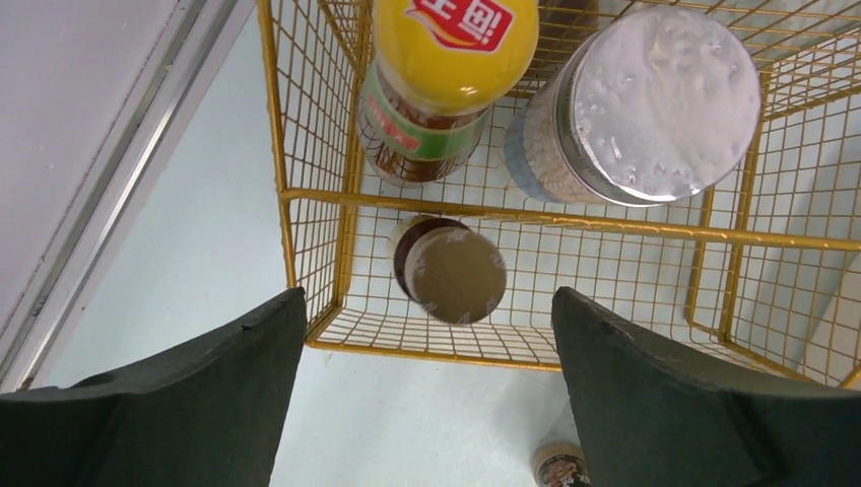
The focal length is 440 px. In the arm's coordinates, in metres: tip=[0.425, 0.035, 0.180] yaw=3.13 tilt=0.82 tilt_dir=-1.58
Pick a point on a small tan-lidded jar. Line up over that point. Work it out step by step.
Small tan-lidded jar: pixel (454, 274)
Spot straight below the gripper: (428, 299)
Error right in the image: about 0.007 m
Error up in the image: about 0.012 m
Image right, in the arm's axes = (cos(yaw), sin(yaw)) = (cos(3.13), sin(3.13)) = (-1.000, 0.012)
Image up, in the arm's axes = (-sin(yaw), cos(yaw)) = (-0.012, -1.000)
Move = error right * image right + error up * image up = 0.007 * (-1.000, 0.012) + 0.012 * (-0.012, -1.000) = (-0.007, -0.012) m
Goal = tip + move = (0.425, 0.035) + (-0.007, -0.012) = (0.418, 0.023) m
Distance to move = sqrt((-0.007)^2 + (-0.012)^2) = 0.014 m
Lined up before the move (within 0.02 m)? 0.014 < 0.02, so yes
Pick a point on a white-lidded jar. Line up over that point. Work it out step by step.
White-lidded jar: pixel (665, 101)
Spot straight below the gripper: (428, 299)
Error right in the image: about 0.068 m
Error up in the image: about 0.062 m
Image right, in the arm's axes = (cos(yaw), sin(yaw)) = (cos(3.13), sin(3.13)) = (-1.000, 0.012)
Image up, in the arm's axes = (-sin(yaw), cos(yaw)) = (-0.012, -1.000)
Move = error right * image right + error up * image up = 0.068 * (-1.000, 0.012) + 0.062 * (-0.012, -1.000) = (-0.069, -0.061) m
Goal = tip + move = (0.425, 0.035) + (-0.069, -0.061) = (0.356, -0.026) m
Distance to move = sqrt((-0.069)^2 + (-0.061)^2) = 0.092 m
Lined up before the move (within 0.02 m)? 0.092 >= 0.02, so no
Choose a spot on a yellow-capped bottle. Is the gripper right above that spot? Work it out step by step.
Yellow-capped bottle: pixel (454, 41)
Spot straight below the gripper: (428, 299)
Error right in the image: about 0.005 m
Error up in the image: about 0.061 m
Image right, in the arm's axes = (cos(yaw), sin(yaw)) = (cos(3.13), sin(3.13)) = (-1.000, 0.012)
Image up, in the arm's axes = (-sin(yaw), cos(yaw)) = (-0.012, -1.000)
Move = error right * image right + error up * image up = 0.005 * (-1.000, 0.012) + 0.061 * (-0.012, -1.000) = (-0.006, -0.061) m
Goal = tip + move = (0.425, 0.035) + (-0.006, -0.061) = (0.419, -0.026) m
Distance to move = sqrt((-0.006)^2 + (-0.061)^2) = 0.061 m
Lined up (within 0.02 m)? 0.061 >= 0.02, so no
